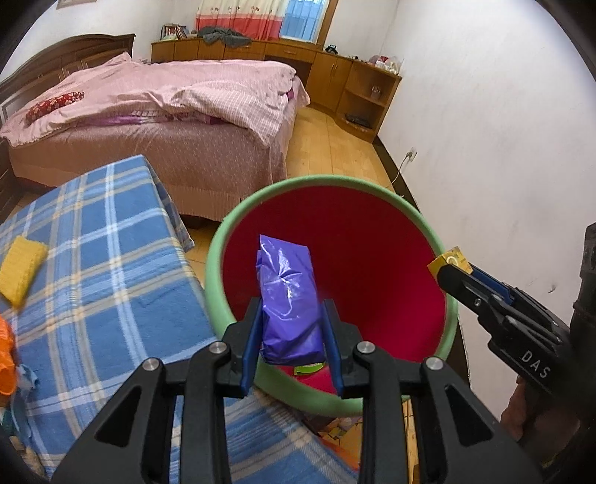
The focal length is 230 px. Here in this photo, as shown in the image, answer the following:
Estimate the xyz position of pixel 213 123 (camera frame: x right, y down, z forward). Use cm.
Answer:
(-24.7, -36.6, 58.5)

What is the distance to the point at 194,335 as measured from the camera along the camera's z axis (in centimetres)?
14.2

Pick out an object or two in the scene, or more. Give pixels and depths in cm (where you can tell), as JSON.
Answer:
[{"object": "orange bag", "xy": [6, 357]}, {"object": "yellow sponge", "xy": [21, 272]}, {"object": "blue plaid cloth", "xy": [104, 268], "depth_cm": 15.1}, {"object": "purple plastic packet", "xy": [289, 298], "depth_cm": 11.2}, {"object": "box", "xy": [449, 261], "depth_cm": 13.9}]

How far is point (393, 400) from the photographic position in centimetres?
4.9

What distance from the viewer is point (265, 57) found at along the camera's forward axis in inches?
82.23

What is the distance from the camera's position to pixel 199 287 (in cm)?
16.9

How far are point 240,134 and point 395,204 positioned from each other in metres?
0.516

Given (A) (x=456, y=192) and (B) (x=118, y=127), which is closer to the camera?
(B) (x=118, y=127)

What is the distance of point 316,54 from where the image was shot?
6.589ft

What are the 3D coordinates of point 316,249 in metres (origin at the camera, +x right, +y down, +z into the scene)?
(0.030, 0.005, 0.319)

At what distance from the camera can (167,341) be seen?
133mm

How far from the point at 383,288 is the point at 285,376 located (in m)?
0.230

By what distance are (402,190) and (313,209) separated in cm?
142.6

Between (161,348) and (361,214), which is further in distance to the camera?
(361,214)

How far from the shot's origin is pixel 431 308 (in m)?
0.211

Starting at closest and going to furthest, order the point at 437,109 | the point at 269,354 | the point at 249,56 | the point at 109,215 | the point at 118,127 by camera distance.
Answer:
the point at 269,354 → the point at 109,215 → the point at 118,127 → the point at 437,109 → the point at 249,56

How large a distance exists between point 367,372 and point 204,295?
0.400ft

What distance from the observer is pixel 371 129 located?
2.139 m
